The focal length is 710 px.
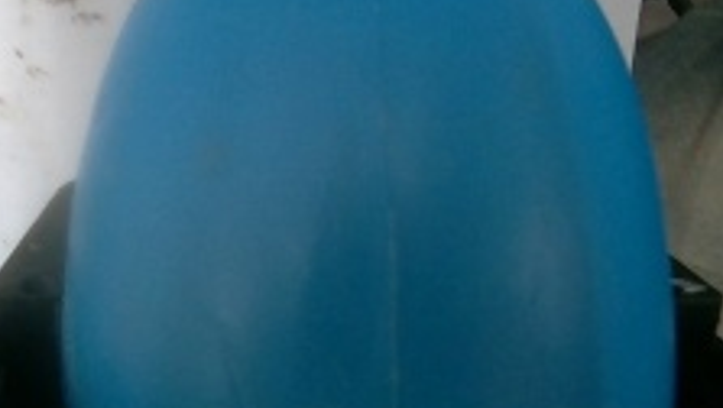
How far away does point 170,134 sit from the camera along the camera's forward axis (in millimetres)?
68

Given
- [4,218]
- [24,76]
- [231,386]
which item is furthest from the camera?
[4,218]

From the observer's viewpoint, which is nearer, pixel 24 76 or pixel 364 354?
pixel 364 354

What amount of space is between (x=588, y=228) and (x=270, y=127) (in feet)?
0.103

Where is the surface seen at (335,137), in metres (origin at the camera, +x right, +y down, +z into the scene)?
(-0.003, -0.006, 0.068)

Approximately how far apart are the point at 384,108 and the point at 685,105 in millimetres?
433

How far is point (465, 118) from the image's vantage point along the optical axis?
0.070 m

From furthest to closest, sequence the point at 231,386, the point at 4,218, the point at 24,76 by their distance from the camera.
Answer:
the point at 4,218, the point at 24,76, the point at 231,386

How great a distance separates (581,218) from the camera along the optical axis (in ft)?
0.232

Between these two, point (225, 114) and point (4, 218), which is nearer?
point (225, 114)

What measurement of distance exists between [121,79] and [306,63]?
2.1cm

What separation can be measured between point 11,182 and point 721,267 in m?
0.407

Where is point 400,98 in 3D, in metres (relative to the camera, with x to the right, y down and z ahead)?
(0.004, -0.010, 0.069)

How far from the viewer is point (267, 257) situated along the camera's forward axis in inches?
2.62

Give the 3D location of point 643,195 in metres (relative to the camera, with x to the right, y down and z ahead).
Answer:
(0.027, -0.001, 0.075)

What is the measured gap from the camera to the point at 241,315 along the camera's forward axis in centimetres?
6.6

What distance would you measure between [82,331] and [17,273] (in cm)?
1.5

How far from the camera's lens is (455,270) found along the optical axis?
6.8cm

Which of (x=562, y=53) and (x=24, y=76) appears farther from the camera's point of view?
(x=24, y=76)

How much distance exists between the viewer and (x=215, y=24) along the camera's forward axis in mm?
70

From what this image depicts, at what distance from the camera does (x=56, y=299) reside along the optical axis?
76 mm

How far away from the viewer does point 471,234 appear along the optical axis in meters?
0.069
